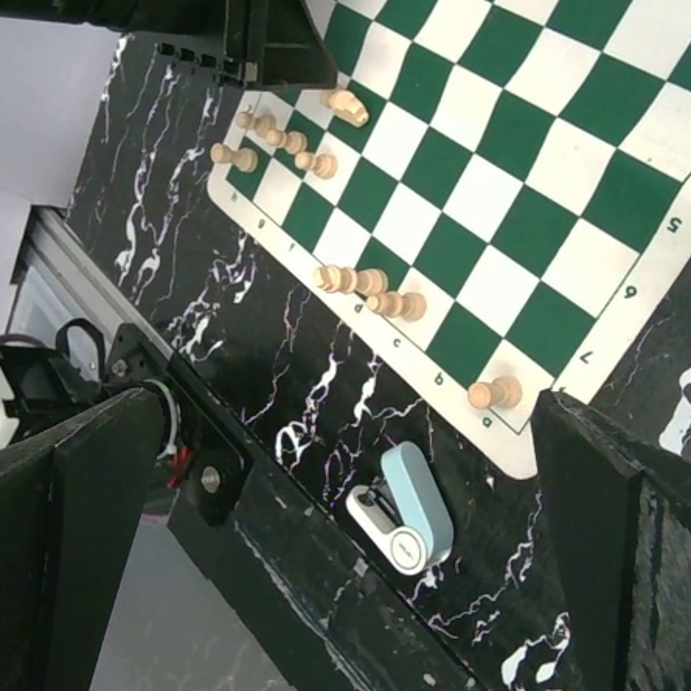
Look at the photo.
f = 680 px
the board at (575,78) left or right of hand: Right
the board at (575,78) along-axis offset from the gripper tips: 0.228 m
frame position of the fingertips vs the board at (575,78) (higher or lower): Lower
